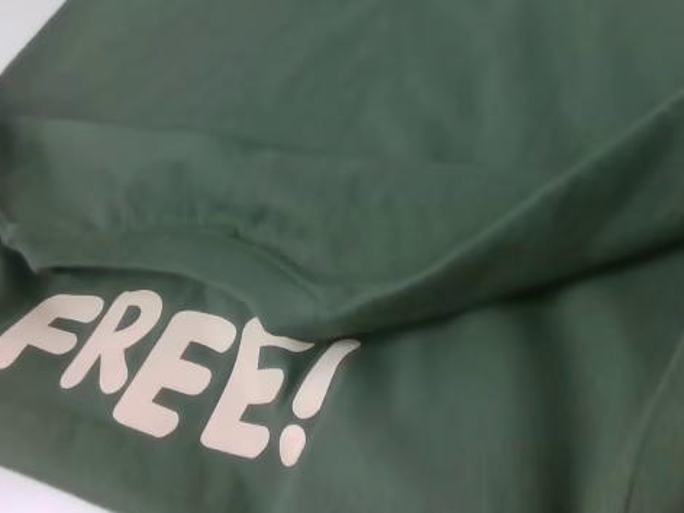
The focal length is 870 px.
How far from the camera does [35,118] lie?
0.52 metres

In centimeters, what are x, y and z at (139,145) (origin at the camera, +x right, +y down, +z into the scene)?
(-10.3, -5.7, 45.5)

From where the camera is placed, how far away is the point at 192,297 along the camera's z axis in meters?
0.38

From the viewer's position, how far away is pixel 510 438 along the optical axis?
0.27 meters

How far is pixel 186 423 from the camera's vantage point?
1.106 ft

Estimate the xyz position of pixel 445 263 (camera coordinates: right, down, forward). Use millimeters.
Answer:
(38, 2, 318)

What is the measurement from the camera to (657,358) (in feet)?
0.90

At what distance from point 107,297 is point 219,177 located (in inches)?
2.90

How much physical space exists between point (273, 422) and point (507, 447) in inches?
3.60

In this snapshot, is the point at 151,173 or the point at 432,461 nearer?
the point at 432,461

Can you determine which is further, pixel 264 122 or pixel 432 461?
pixel 264 122

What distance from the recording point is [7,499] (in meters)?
0.36

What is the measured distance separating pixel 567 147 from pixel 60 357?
9.15 inches

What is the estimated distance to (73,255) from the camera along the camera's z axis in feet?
1.39

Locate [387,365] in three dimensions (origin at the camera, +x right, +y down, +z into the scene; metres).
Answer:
(0.016, 0.039, 0.312)

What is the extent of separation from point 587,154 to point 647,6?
81mm

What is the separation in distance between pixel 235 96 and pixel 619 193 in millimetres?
223

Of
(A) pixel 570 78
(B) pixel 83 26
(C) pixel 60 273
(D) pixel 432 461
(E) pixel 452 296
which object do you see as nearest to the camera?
(D) pixel 432 461

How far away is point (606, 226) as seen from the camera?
0.30m

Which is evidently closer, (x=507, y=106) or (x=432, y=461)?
(x=432, y=461)

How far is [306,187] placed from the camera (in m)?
0.38

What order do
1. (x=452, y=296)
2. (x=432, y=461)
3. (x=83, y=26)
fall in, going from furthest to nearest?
(x=83, y=26) > (x=452, y=296) > (x=432, y=461)

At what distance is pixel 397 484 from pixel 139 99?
0.972 feet
